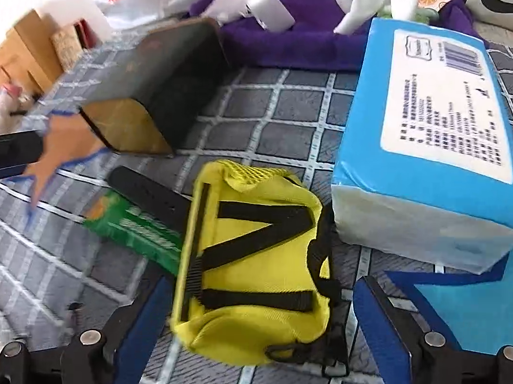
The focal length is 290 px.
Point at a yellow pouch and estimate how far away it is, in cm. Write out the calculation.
Location: (257, 259)
Opposite edges: (180, 256), (334, 276)
Apparent size = sqrt((334 - 180)**2 + (276 - 256)**2) = 155 px
Real size ~ 7.6 cm
Depth = focal length * real size / apparent size = 290 * 7.6 / 155 = 14.2 cm
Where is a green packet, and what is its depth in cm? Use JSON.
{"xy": [133, 226], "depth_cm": 17.5}
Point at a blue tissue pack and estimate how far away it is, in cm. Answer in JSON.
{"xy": [429, 145], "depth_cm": 10.8}
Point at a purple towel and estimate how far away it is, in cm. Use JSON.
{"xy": [305, 35], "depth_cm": 21.3}
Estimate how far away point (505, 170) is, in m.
0.094
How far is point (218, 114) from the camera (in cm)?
23.3
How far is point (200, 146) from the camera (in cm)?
21.6
